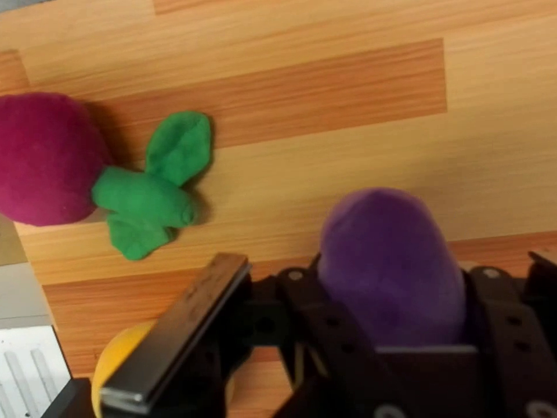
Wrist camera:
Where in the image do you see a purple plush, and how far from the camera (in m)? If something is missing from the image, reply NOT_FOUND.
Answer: 390,244, 0.127 m
